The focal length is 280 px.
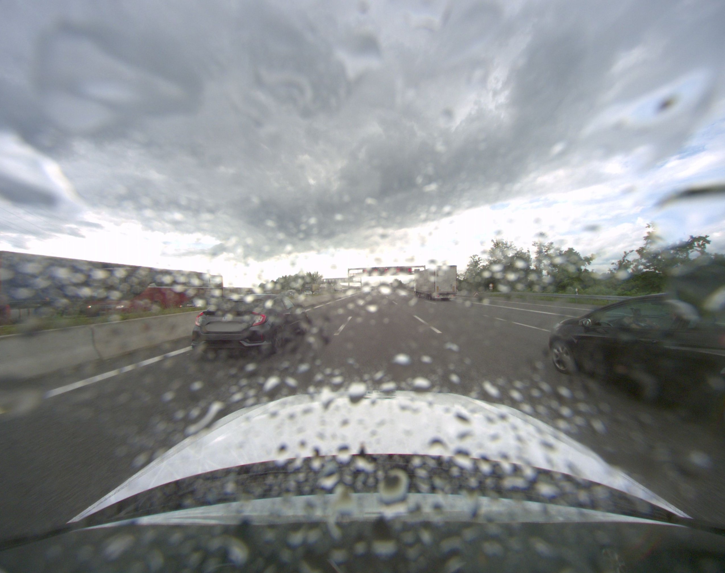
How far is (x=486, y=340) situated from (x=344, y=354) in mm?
4101

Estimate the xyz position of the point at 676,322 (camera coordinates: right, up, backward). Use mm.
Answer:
(3566, -405, -3040)

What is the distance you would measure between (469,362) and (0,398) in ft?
25.2

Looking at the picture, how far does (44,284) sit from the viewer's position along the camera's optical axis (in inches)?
673

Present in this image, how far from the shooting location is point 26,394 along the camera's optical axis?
14.3 feet

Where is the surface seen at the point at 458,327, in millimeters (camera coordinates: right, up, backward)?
(3652, -1548, -10409)

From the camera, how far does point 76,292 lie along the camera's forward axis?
18.8 m

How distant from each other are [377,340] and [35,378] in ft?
22.9

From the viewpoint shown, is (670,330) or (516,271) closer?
(670,330)

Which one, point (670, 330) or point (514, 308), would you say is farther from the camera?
point (514, 308)

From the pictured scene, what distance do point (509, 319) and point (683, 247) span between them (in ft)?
75.8

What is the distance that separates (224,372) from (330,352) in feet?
8.53

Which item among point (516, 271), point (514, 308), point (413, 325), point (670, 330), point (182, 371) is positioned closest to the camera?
point (670, 330)

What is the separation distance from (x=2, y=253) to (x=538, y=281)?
65.7 metres

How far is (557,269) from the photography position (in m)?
44.6

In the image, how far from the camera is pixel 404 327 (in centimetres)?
1075

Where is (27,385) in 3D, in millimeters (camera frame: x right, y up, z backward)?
(-5598, -1628, -4781)

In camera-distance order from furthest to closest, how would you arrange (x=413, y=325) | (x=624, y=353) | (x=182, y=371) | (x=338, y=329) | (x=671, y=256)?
1. (x=671, y=256)
2. (x=413, y=325)
3. (x=338, y=329)
4. (x=182, y=371)
5. (x=624, y=353)

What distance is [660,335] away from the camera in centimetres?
294

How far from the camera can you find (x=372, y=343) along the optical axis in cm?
754

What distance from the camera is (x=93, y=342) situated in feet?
20.6

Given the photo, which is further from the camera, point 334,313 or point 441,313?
point 334,313

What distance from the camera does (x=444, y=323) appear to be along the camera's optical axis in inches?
456
